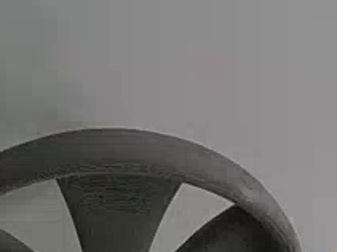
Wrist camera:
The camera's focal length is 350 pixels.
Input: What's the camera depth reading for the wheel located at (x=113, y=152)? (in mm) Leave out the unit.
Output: 182
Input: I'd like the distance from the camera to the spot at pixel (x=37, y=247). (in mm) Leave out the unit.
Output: 512
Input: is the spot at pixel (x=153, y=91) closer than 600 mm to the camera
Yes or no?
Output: yes
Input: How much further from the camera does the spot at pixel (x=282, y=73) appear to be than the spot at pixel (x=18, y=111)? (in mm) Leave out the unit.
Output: 82
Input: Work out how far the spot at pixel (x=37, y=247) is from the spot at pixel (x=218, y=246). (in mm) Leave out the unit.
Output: 363
